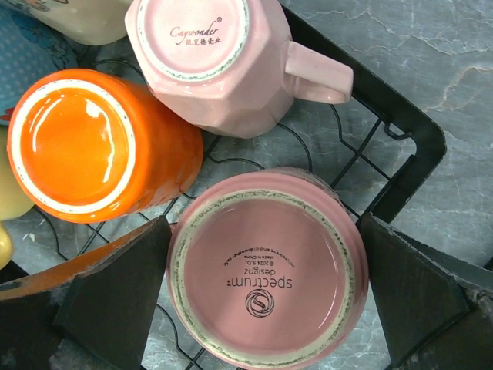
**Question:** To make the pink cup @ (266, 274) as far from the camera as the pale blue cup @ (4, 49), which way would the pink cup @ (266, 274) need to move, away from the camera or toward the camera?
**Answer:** Away from the camera.

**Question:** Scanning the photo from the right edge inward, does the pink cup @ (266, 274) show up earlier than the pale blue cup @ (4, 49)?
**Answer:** Yes.

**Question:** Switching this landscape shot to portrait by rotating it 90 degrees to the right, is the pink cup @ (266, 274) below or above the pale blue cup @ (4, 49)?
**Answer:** Below.

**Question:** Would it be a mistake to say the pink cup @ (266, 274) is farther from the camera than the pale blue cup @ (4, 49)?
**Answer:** Yes.

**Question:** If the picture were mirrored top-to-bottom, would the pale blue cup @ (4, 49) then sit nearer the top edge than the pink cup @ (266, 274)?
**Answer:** No.

